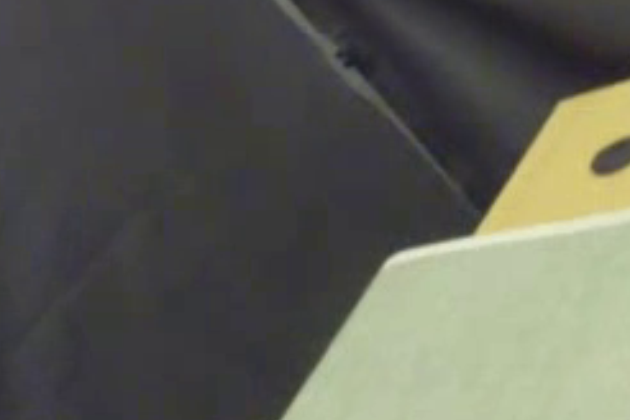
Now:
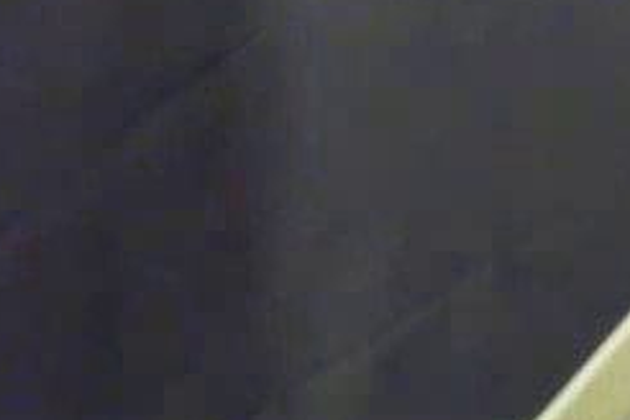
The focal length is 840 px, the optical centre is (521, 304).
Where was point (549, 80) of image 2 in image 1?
[159, 48]
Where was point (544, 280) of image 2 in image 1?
[183, 222]
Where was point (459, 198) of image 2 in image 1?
[96, 162]
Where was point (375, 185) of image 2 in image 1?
[24, 163]
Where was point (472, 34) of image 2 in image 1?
[88, 20]
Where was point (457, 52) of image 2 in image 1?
[76, 38]
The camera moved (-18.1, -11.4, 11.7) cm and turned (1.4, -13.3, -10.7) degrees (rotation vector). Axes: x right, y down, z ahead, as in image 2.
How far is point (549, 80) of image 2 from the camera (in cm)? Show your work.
In image 1: (159, 48)
Lens distortion: too large to triangulate
Estimated depth ≈ 89.8 cm
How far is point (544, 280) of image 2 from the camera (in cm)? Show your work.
In image 1: (183, 222)
Lens distortion: too large to triangulate
Estimated depth ≈ 93.3 cm
